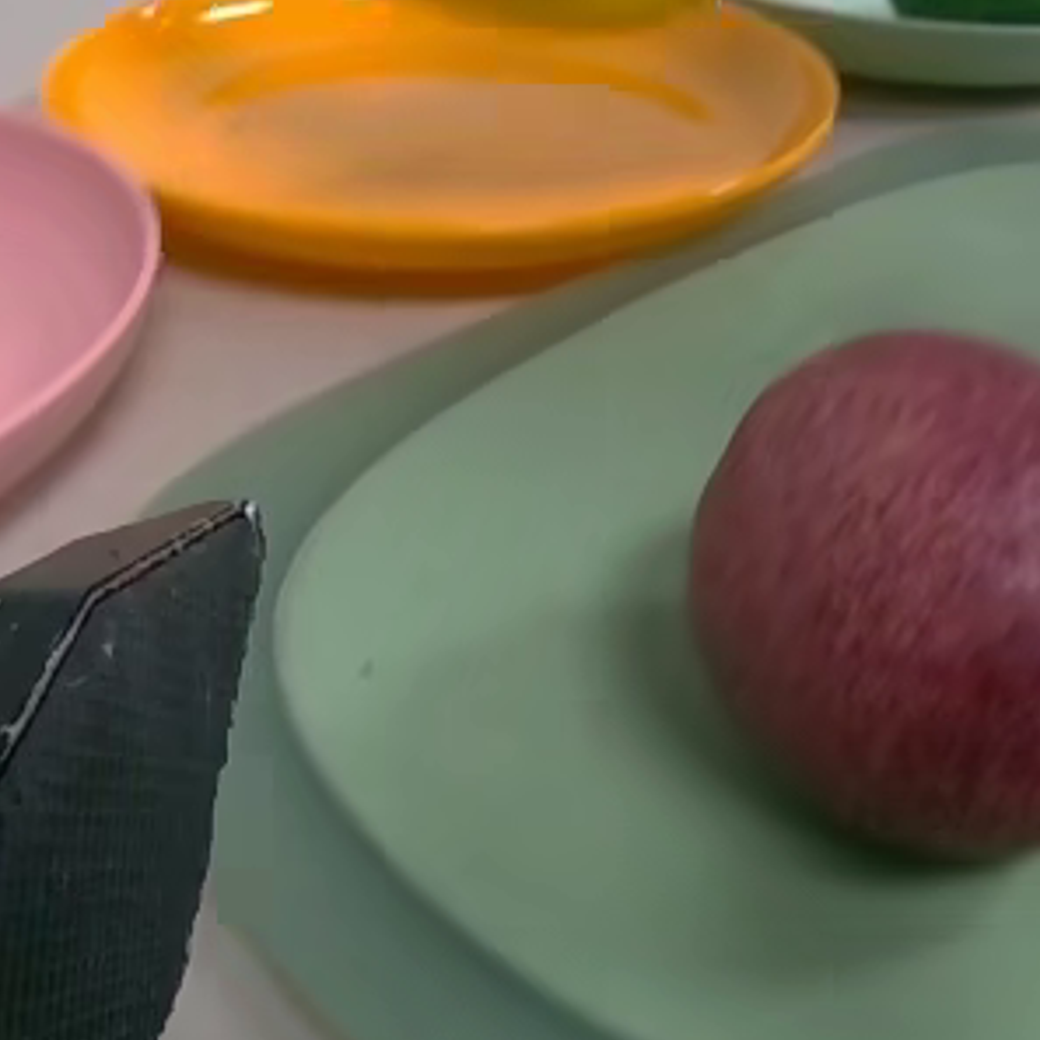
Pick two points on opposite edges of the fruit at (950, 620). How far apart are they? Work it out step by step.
True span ≈ 5.8 cm
Edges: (950, 334), (950, 856)
Span in the image = 856 − 334 = 522 px
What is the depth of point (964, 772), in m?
0.14
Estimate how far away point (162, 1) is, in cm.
37.3
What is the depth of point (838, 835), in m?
0.17
